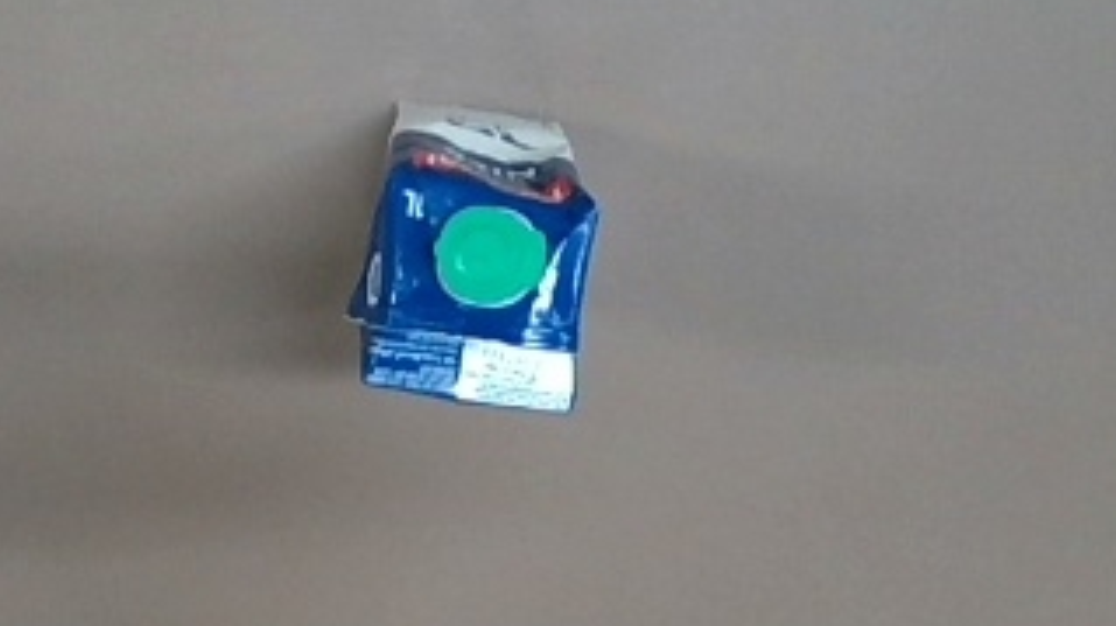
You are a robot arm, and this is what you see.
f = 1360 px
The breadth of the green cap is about 3.6 cm.
